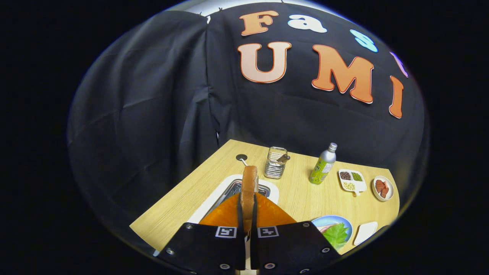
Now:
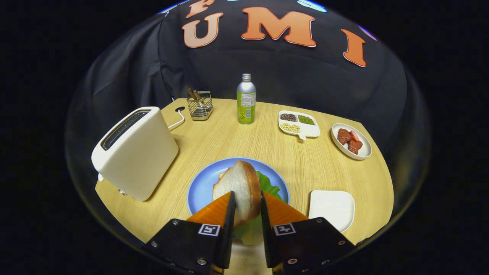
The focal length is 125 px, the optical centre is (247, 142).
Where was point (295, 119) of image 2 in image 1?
[350, 177]
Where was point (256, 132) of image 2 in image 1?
[326, 192]
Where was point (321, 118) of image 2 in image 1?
[365, 172]
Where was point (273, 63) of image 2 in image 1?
[334, 118]
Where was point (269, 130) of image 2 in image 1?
[335, 189]
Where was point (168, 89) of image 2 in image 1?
[214, 123]
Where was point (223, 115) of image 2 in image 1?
[293, 173]
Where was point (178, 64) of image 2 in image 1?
[230, 97]
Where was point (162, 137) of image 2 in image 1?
hidden
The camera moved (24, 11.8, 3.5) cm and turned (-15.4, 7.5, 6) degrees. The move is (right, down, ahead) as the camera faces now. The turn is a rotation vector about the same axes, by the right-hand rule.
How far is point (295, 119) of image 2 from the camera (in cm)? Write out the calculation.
Same point in image 1: (350, 177)
Lens distortion: too large to triangulate
Depth ≈ 46.9 cm
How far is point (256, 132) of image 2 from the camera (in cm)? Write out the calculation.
Same point in image 1: (326, 192)
Lens distortion: too large to triangulate
Depth ≈ 42.1 cm
